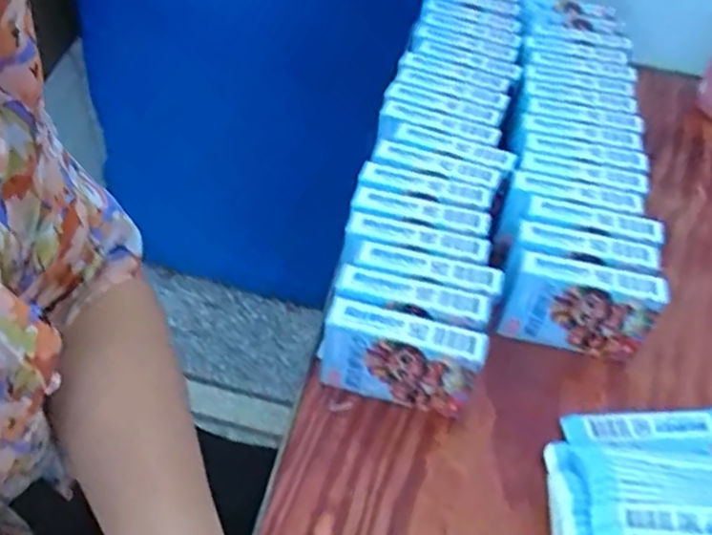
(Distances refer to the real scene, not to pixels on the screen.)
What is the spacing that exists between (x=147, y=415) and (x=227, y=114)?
33.36 inches

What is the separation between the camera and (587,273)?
43.4 cm

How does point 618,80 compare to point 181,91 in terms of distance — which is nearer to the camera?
point 618,80

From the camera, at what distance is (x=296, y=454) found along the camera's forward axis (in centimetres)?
40.3

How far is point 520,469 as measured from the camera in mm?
409

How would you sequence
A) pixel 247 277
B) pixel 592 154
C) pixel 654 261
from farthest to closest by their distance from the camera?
pixel 247 277
pixel 592 154
pixel 654 261

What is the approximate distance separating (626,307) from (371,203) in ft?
0.576

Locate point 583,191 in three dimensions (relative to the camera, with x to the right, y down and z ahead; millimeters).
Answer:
(161, -54, 487)

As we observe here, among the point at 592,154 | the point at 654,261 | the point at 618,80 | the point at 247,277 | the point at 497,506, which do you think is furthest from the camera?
the point at 247,277

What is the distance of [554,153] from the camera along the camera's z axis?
0.517 meters

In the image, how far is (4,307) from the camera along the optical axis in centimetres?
24.3

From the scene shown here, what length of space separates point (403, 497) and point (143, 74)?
0.912 metres

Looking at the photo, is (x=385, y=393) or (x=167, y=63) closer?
(x=385, y=393)

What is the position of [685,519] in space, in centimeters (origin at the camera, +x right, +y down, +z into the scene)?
(17.3, 13.2, 36.1)

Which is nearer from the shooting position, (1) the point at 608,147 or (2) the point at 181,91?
(1) the point at 608,147

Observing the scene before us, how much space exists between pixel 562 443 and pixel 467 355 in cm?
9.1

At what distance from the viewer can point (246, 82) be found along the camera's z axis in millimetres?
1054

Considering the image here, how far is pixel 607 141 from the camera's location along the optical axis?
52.6 cm

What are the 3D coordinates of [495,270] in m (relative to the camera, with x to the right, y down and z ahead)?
(0.087, 0.002, 0.426)

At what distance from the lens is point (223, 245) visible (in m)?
1.267

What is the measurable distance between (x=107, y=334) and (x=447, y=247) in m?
0.209

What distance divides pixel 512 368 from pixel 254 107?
0.752 meters

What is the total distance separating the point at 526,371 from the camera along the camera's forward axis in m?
0.457
